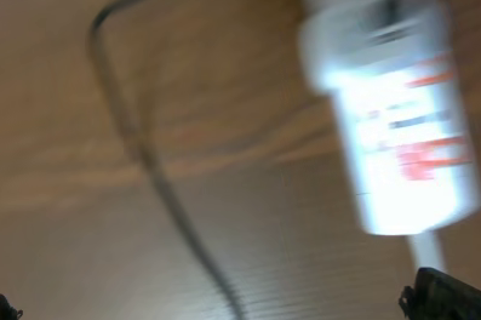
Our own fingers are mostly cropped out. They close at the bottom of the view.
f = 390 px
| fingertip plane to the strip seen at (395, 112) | 17.8 cm |
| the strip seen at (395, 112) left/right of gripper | right |
